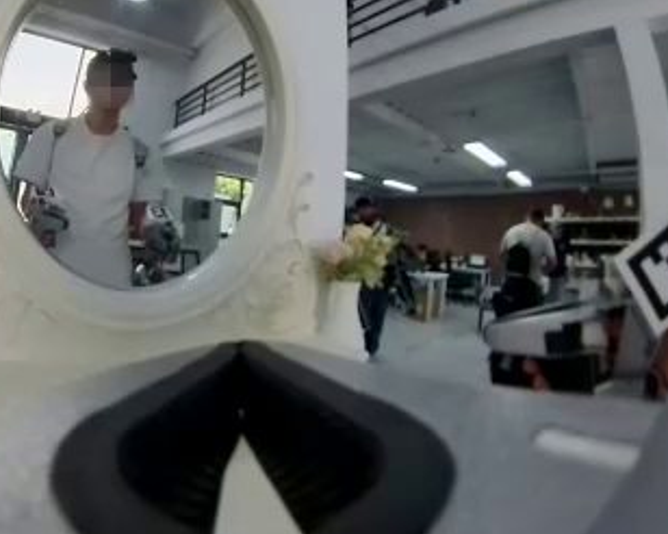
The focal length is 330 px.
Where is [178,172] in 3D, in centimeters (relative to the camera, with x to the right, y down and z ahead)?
(-23.7, -14.2, 45.5)

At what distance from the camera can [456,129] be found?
3929 mm

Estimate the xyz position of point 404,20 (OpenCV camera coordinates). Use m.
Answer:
(0.740, -2.025, 2.393)

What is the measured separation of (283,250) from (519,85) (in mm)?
3349

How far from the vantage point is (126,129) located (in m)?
0.38

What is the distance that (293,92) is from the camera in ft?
1.81

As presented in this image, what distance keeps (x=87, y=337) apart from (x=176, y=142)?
0.32 meters

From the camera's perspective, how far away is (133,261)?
41.4cm

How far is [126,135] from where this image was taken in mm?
379

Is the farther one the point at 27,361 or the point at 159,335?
the point at 159,335

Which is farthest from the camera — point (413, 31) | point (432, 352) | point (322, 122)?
point (432, 352)

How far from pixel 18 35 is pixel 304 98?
520 millimetres

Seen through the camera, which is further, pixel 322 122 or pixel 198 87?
pixel 322 122

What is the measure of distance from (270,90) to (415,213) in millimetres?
5742

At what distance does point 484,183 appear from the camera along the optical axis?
218.91 inches

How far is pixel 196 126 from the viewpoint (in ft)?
1.52

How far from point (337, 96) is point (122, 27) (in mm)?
497

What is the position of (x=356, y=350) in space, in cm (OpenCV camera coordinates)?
(5.0, 17.3, 71.8)

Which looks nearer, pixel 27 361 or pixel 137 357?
pixel 27 361

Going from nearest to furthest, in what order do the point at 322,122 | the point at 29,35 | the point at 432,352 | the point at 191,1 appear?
1. the point at 29,35
2. the point at 191,1
3. the point at 322,122
4. the point at 432,352

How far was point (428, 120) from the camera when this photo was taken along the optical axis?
369.7 cm

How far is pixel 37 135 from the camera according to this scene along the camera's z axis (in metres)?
0.28

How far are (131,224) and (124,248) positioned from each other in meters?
0.04
